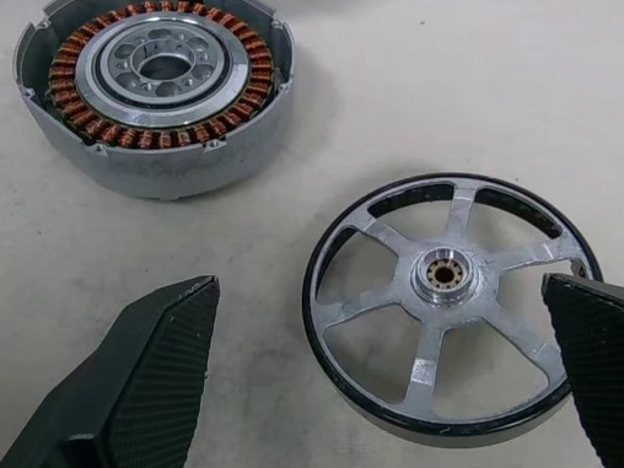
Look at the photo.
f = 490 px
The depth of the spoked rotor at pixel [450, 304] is 132 millimetres.
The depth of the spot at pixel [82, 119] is 162 millimetres.
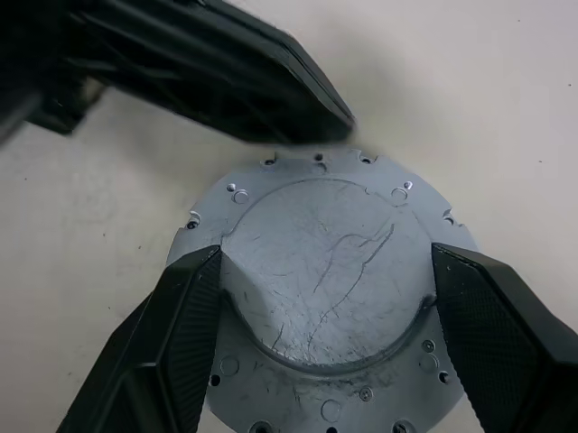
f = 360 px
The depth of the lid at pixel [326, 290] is 91 millimetres.
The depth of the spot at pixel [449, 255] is 87 millimetres.
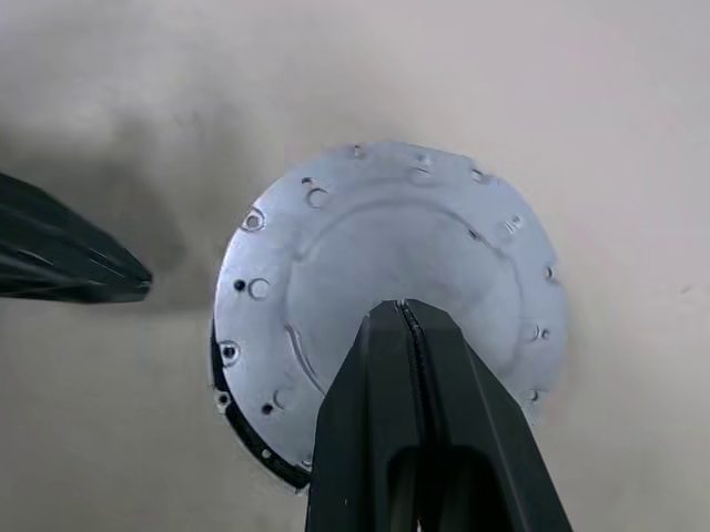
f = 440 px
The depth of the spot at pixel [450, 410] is 61 millimetres.
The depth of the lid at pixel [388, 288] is 105 millimetres.
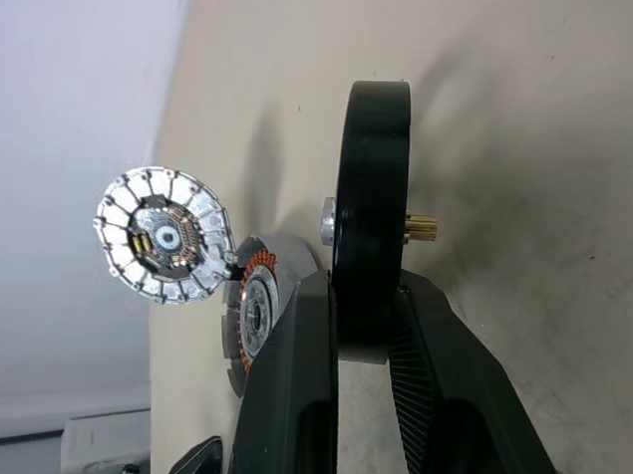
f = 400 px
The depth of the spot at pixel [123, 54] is 615 millimetres.
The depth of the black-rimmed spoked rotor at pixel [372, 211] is 81 millimetres.
